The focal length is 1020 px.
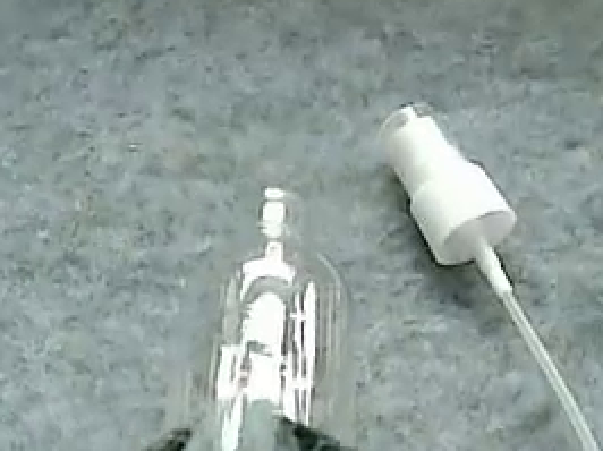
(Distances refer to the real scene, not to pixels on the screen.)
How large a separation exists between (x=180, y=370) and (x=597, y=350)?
10.4cm

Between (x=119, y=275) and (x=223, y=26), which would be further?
(x=223, y=26)

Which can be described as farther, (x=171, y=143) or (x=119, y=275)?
(x=171, y=143)

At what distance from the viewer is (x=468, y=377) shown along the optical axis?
25.2cm

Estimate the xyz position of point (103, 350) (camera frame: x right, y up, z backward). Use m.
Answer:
(-0.050, -0.031, -0.254)

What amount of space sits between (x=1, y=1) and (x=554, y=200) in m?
0.180

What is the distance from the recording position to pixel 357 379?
0.251m

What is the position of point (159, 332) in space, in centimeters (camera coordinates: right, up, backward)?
(-3.6, -2.7, -25.7)

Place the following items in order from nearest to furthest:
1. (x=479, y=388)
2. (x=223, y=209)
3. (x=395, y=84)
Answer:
1. (x=479, y=388)
2. (x=223, y=209)
3. (x=395, y=84)

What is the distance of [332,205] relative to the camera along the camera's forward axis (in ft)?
0.923

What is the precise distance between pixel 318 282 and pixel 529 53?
0.343 feet

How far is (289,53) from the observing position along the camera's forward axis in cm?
31.3

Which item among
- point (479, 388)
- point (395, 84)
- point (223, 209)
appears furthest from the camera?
point (395, 84)

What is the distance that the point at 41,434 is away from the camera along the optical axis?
0.791ft

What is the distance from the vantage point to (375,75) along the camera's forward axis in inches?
12.17

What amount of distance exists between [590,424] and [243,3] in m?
0.167

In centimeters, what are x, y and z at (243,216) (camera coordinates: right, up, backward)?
(-1.6, 0.2, -27.8)

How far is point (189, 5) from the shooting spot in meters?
0.325

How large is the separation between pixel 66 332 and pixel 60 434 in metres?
0.028

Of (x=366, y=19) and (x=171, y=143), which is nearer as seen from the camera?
(x=171, y=143)

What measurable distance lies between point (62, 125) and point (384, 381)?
12.1 cm

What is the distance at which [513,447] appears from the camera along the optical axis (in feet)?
0.792

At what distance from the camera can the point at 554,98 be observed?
1.000 ft
